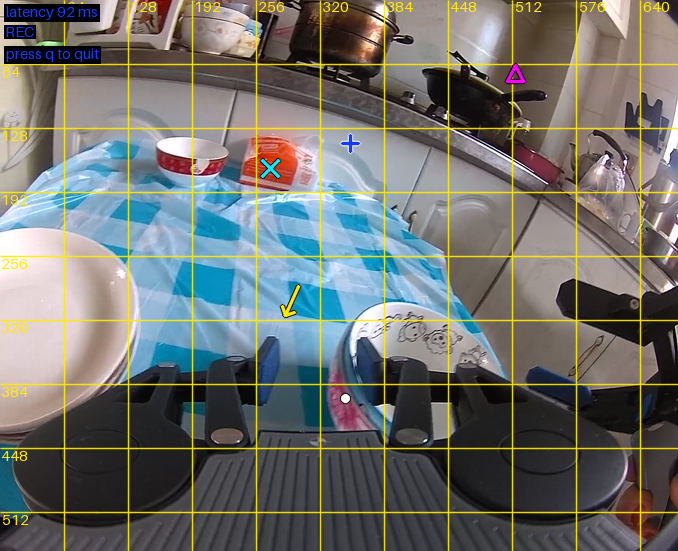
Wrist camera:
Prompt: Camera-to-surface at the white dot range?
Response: 0.128 metres.

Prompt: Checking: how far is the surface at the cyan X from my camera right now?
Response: 0.444 metres.

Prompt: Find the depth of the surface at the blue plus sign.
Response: 0.528 metres.

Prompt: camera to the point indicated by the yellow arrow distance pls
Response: 0.252 metres.

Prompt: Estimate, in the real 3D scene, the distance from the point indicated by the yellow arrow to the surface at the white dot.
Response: 0.132 metres.

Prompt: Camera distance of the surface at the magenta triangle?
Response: 0.887 metres.

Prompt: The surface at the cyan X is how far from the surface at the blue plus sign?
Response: 0.168 metres.

